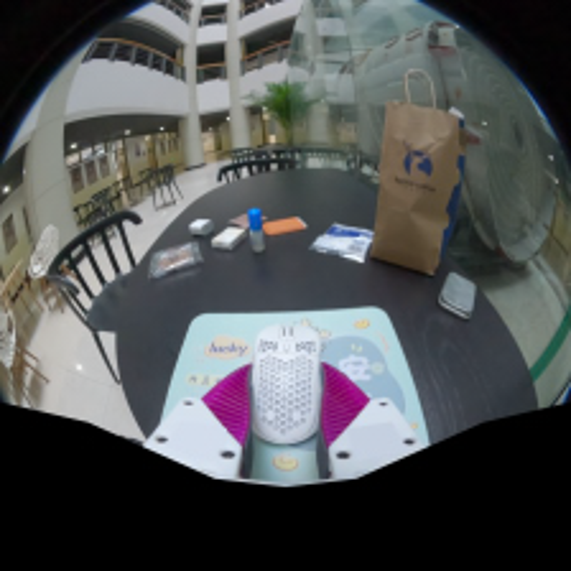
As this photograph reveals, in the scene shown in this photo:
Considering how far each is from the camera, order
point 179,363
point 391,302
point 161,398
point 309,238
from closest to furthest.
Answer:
point 161,398 < point 179,363 < point 391,302 < point 309,238

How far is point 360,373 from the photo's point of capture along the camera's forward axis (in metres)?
0.220

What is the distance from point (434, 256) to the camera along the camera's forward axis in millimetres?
324

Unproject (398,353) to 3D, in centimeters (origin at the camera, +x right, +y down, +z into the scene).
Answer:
(13.5, 8.1, 23.3)

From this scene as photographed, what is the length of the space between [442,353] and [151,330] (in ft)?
1.325

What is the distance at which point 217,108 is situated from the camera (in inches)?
215.26

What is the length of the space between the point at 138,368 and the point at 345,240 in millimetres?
435

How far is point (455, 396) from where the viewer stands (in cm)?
17.0

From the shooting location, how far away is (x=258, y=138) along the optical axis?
6537mm

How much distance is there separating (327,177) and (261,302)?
0.935 metres

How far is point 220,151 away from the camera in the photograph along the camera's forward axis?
270.81 inches

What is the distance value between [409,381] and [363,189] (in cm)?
80.5

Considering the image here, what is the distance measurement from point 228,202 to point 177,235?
0.866 feet

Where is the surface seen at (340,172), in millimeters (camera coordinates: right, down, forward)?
(317, -658, 1159)

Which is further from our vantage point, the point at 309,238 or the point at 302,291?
the point at 309,238

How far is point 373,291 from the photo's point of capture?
12.81 inches

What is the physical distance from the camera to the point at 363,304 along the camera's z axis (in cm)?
30.5

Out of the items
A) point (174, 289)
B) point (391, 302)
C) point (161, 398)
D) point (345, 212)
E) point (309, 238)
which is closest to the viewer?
point (161, 398)

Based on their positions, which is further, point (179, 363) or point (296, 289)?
point (296, 289)

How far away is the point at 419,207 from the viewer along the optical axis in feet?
0.952

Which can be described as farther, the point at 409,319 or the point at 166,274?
the point at 166,274

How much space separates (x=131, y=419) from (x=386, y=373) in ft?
4.635

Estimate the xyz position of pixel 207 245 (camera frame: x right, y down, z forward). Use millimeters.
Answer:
(-177, -88, 481)
